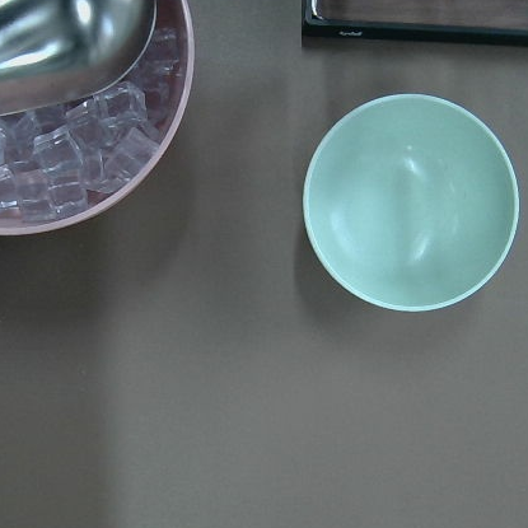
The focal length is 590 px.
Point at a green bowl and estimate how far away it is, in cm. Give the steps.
Position in the image: (414, 200)
Endpoints: (411, 94), (411, 311)
Size in pixels = 311 - 94 = 217 px
True size ~ 13.7 cm
Distance from the camera = focal length * true size / size in pixels = 590 * 13.7 / 217 = 37.2 cm
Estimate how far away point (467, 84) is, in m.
0.427
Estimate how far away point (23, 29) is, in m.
0.310
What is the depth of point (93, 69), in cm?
32.2
